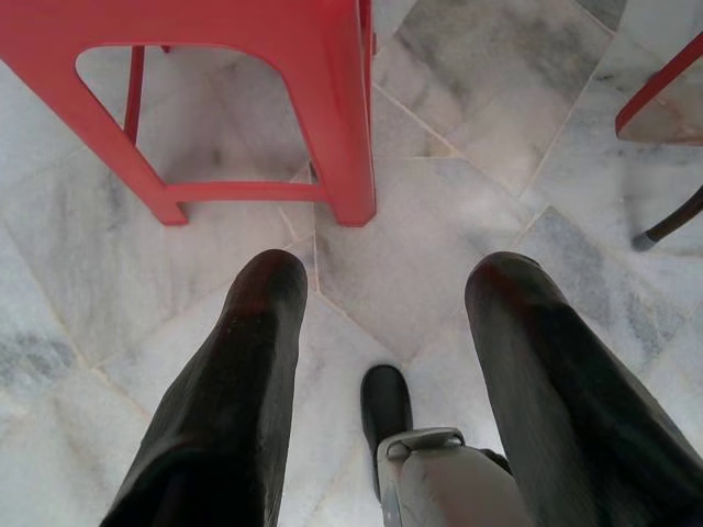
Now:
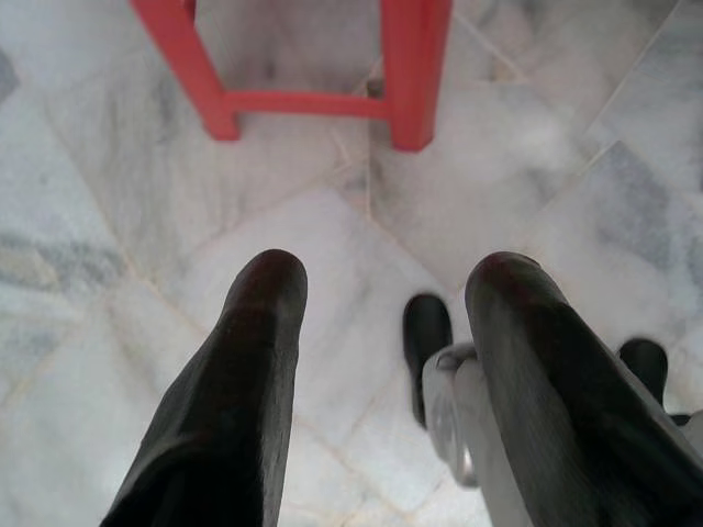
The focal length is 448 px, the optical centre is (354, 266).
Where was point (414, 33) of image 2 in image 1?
[333, 133]
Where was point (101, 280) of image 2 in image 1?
[47, 372]
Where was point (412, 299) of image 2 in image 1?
[368, 370]
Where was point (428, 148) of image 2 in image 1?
[372, 222]
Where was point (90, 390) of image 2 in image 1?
[32, 493]
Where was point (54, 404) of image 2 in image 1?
out of view
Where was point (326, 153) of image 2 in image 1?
[274, 232]
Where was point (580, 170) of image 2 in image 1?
[517, 235]
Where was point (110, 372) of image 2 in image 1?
[55, 471]
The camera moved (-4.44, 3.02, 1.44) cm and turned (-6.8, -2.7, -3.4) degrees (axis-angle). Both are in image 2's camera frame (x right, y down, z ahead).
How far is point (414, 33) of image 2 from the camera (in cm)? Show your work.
Match in image 1: (333, 133)
Lens distortion: small
With the camera's turn undone = (333, 133) rotated by (6.8, 2.7, 3.4) degrees = (364, 72)
Shift in x = 364 - 414 = -50 px
Pixels from centre = 364 - 354 = 10 px
Depth = (focal length × move right - pixels from centre × move ahead) / shift = (448 × (-4.44) - 10 × 1.44) / (-50) = (-1989.12 - 14.4) / (-50) = -2003.52 / (-50) = 40.1 cm
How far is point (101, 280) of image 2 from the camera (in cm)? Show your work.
Match in image 1: (47, 372)
Lens distortion: small
With the camera's turn undone = (47, 372) rotated by (6.8, 2.7, 3.4) degrees = (78, 298)
Shift in x = 78 - 101 = -23 px
Pixels from centre = 78 - 354 = -276 px
Depth = (focal length × move right - pixels from centre × move ahead) / shift = (448 × (-4.44) - (-276) × 1.44) / (-23) = (-1989.12 - (-397.44)) / (-23) = -1591.68 / (-23) = 69.2 cm
